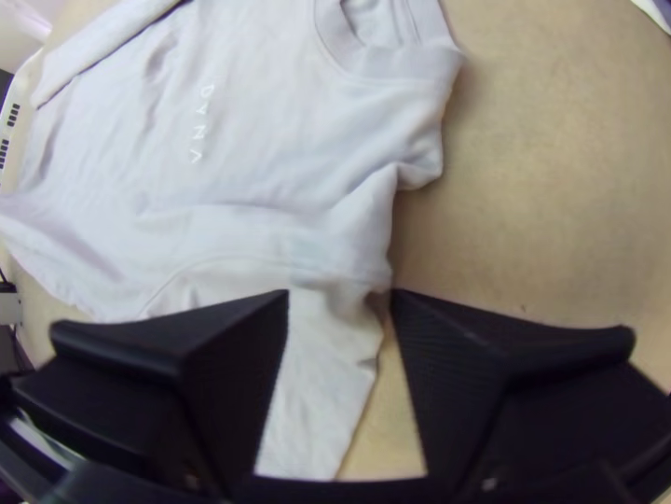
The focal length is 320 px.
> What's the depth to the surface at 139,141?
0.212m.
> Estimate how far the surface at 460,248 lies from the surface at 139,141 in the physical scene.
Close to 0.244m.
> Identify whichever of the surface at 460,248 and the surface at 126,189 lies farther from the camera.
The surface at 126,189 is further.
